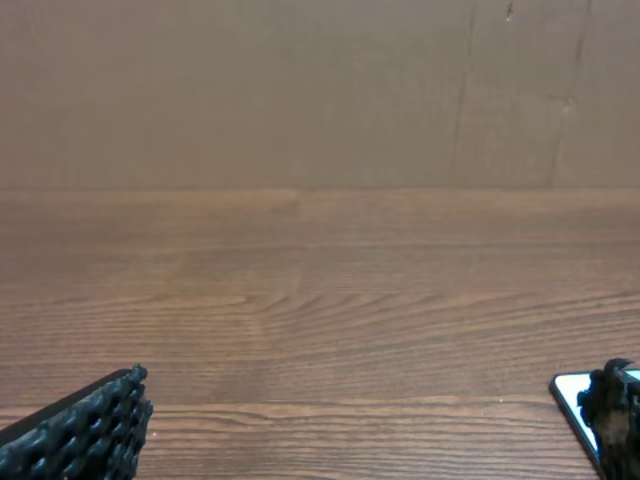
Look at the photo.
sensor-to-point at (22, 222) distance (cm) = 56.2
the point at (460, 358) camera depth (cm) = 32.8
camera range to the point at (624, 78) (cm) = 53.7
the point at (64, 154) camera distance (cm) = 62.1
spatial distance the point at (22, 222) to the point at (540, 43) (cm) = 68.5
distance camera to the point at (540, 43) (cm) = 52.4
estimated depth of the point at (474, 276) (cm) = 42.0
